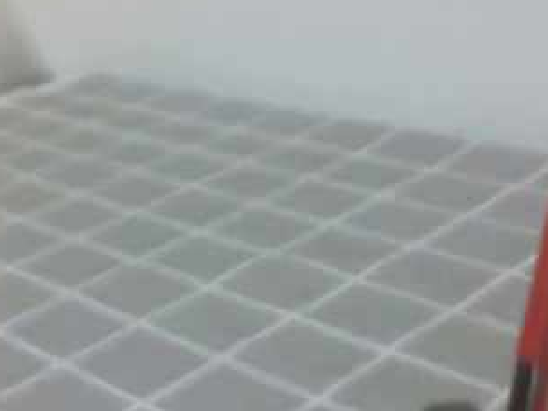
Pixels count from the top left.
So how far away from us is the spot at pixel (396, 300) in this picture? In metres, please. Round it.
0.36 metres
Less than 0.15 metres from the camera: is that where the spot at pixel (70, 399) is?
no
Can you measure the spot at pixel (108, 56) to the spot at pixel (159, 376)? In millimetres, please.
345 millimetres
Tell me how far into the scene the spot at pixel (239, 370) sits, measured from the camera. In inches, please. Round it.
13 inches
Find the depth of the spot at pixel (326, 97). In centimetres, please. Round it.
54 centimetres
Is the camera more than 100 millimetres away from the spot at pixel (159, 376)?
yes
